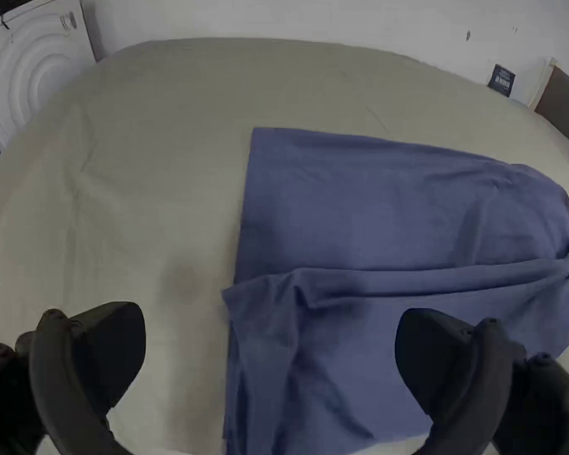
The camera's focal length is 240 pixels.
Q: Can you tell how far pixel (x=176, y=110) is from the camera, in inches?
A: Looks like 13 in.
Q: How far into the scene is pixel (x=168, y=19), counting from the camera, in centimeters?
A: Pixel (x=168, y=19) sits about 61 cm away.
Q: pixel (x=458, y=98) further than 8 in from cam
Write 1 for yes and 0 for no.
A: 1
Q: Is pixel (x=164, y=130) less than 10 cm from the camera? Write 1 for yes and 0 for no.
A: 0
